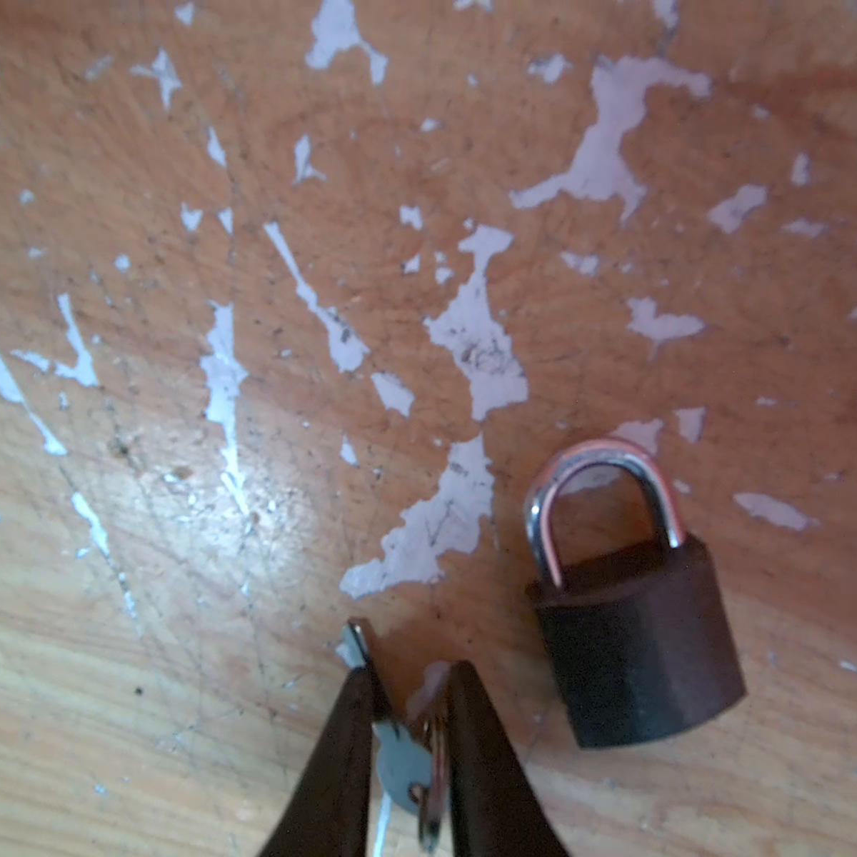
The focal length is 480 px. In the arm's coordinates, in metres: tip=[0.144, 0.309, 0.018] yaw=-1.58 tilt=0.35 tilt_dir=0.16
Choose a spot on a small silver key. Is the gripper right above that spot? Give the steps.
Small silver key: pixel (401, 765)
Where the gripper would land: (410, 675)
Gap right in the picture ≈ -0.001 m
Gap up in the picture ≈ -0.015 m
Picture right, in the arm's axes = (cos(yaw), sin(yaw)) = (cos(-1.58), sin(-1.58)) = (-0.009, -1.000)
Picture up, in the arm's axes = (-sin(yaw), cos(yaw)) = (1.000, -0.009)
Move = gap right × picture right + gap up × picture up = -0.001 × (-0.009, -1.000) + (-0.015) × (1.000, -0.009) = (-0.015, 0.001) m
Goal = tip + move = (0.144, 0.309) + (-0.015, 0.001) = (0.129, 0.310) m
Length of the move = √((-0.015)² + 0.001²) = 0.015 m
Lined up (within 0.02 m)? 0.015 < 0.02, so yes
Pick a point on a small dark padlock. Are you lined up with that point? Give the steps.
Small dark padlock: pixel (633, 638)
Where the gripper would land: (410, 675)
Gap right in the picture ≈ 0.040 m
Gap up in the picture ≈ 0.016 m
Picture right, in the arm's axes = (cos(yaw), sin(yaw)) = (cos(-1.58), sin(-1.58)) = (-0.009, -1.000)
Picture up, in the arm's axes = (-sin(yaw), cos(yaw)) = (1.000, -0.009)
Move = gap right × picture right + gap up × picture up = 0.040 × (-0.009, -1.000) + 0.016 × (1.000, -0.009) = (0.016, -0.040) m
Goal = tip + move = (0.144, 0.309) + (0.016, -0.040) = (0.160, 0.269) m
Length of the move = √(0.016² + (-0.040)²) = 0.043 m
Lined up (within 0.02 m)? 0.043 ≥ 0.02, so no
